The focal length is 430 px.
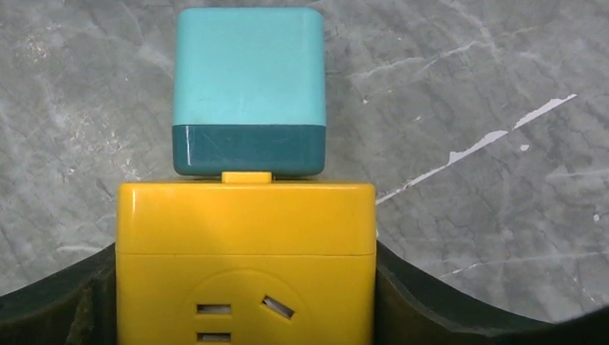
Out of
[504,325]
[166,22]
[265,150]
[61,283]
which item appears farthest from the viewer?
[166,22]

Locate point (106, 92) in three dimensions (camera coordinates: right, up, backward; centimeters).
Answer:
(-7.0, 2.8, -14.8)

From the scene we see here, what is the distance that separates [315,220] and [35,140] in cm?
11.2

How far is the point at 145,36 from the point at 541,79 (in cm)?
14.0

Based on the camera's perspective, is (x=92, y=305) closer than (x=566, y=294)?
Yes

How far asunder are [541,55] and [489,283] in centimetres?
8.3

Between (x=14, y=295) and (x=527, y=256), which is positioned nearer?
(x=14, y=295)

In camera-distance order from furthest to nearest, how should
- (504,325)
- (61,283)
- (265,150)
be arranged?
1. (265,150)
2. (61,283)
3. (504,325)

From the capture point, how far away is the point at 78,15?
146 mm

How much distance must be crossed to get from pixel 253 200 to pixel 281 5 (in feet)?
0.280

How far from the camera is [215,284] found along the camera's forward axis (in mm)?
94

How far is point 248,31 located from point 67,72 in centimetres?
7.6

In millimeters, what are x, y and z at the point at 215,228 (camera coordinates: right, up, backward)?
(-20, -12, -95)

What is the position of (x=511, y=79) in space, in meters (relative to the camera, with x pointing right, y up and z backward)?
(0.073, 0.033, -0.158)

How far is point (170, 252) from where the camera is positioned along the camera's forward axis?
0.307ft

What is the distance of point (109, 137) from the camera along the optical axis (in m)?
0.148

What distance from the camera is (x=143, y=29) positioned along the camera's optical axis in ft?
0.486

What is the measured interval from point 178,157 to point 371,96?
76 millimetres

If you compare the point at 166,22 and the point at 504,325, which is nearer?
the point at 504,325

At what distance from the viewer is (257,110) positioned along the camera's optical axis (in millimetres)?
110

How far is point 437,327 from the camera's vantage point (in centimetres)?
6.5

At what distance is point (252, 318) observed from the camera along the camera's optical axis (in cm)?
9.5

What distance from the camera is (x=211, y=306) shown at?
95mm
